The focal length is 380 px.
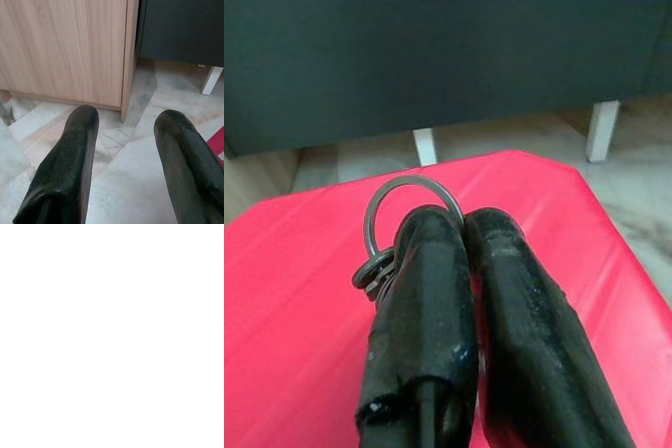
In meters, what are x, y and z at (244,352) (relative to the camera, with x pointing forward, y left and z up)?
(0.199, 0.107, -0.067)

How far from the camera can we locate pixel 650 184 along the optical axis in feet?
2.740

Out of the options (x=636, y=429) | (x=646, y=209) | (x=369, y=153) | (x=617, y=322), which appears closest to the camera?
(x=636, y=429)

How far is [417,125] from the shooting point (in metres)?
0.706

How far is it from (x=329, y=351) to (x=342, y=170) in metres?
0.838

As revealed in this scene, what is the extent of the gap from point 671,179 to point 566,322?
920 millimetres

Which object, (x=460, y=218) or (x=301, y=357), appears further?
(x=301, y=357)

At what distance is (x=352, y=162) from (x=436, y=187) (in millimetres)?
924

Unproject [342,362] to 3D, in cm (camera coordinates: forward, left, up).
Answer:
(18.6, 5.2, -6.8)

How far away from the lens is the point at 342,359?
18.7 centimetres

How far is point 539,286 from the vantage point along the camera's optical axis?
64 mm

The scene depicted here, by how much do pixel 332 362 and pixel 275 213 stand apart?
0.127 m

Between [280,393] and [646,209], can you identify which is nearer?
[280,393]

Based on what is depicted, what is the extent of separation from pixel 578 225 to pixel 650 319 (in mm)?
65

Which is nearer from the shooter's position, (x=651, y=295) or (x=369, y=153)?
(x=651, y=295)

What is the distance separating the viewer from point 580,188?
246mm

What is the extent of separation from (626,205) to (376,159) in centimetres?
61.4

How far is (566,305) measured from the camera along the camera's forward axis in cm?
6.4

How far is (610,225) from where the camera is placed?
0.738 ft

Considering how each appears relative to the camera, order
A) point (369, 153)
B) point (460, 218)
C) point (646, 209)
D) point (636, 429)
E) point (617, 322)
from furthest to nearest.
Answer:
point (369, 153)
point (646, 209)
point (617, 322)
point (636, 429)
point (460, 218)

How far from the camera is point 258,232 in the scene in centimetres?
25.7

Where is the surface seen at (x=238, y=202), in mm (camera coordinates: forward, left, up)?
(727, 403, 41)

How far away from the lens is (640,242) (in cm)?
74.2
